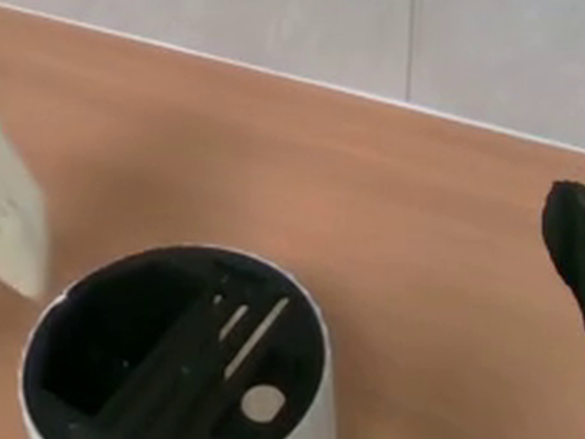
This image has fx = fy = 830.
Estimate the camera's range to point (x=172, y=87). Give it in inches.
It's 36.1 in away.

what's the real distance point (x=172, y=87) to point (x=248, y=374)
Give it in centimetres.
Close to 59.3 cm.

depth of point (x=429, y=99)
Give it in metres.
Its depth is about 0.811 m.

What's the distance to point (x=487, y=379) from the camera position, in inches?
That's 24.1 in.

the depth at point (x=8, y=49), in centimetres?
I'd estimate 101.7 cm.

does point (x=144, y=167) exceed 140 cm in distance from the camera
no

